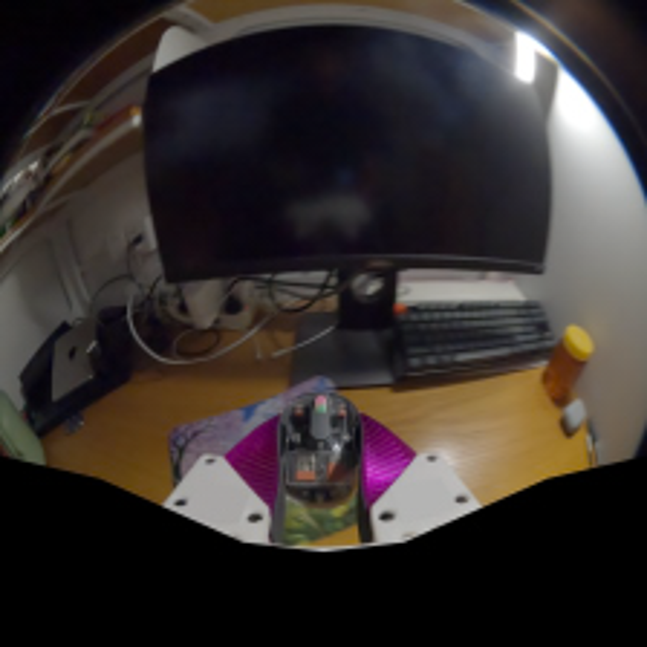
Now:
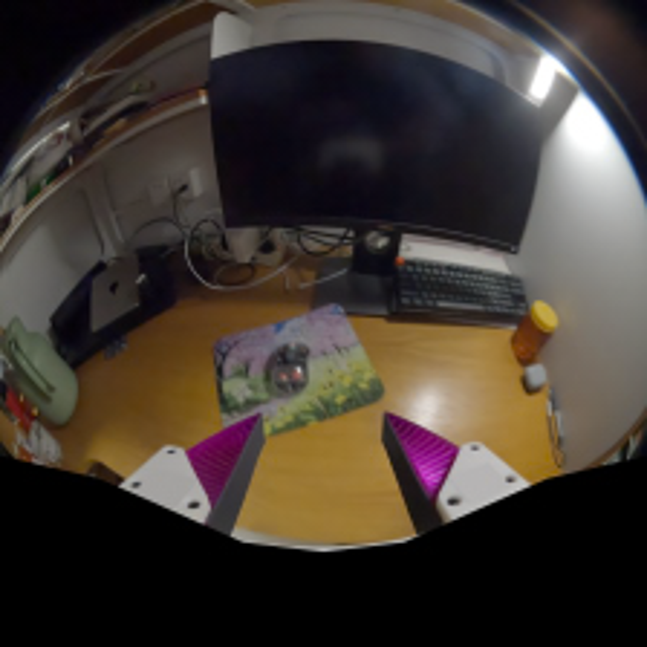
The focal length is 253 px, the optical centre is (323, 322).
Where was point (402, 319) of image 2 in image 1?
[412, 384]
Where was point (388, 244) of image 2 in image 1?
[382, 287]
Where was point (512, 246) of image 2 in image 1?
[536, 265]
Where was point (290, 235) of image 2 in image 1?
[260, 290]
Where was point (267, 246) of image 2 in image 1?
[232, 306]
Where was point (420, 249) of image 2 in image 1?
[422, 290]
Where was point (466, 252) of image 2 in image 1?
[473, 285]
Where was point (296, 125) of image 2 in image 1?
[242, 130]
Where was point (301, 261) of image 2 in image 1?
[275, 321]
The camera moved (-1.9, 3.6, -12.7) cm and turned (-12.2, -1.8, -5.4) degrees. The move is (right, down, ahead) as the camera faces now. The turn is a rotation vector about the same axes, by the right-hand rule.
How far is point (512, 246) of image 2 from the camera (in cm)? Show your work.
Match in image 1: (536, 265)
Lens distortion: too large to triangulate
Depth by eye ≈ 36.7 cm
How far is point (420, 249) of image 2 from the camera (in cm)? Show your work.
Match in image 1: (422, 290)
Lens distortion: too large to triangulate
Depth by eye ≈ 58.2 cm
